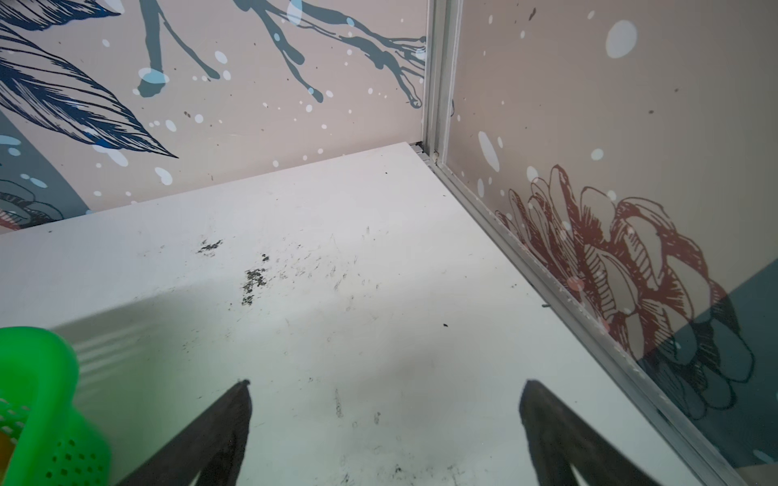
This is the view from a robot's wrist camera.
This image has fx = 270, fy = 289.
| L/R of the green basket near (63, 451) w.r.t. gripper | left |
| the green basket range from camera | 6.1 in |
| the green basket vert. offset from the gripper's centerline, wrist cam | 3.2 in down |
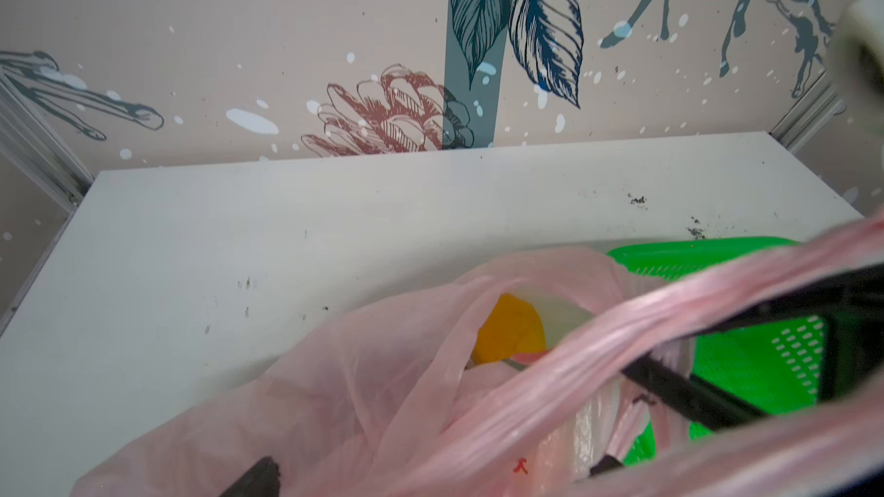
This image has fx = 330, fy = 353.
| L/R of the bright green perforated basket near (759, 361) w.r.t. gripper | right |
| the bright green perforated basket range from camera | 13.7 in |
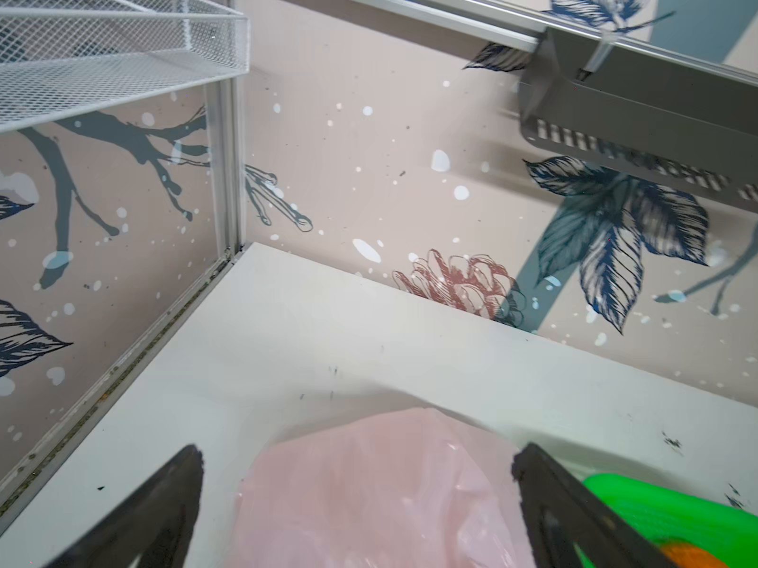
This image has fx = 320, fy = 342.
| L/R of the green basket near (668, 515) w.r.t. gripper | right |
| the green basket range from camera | 13.2 in |
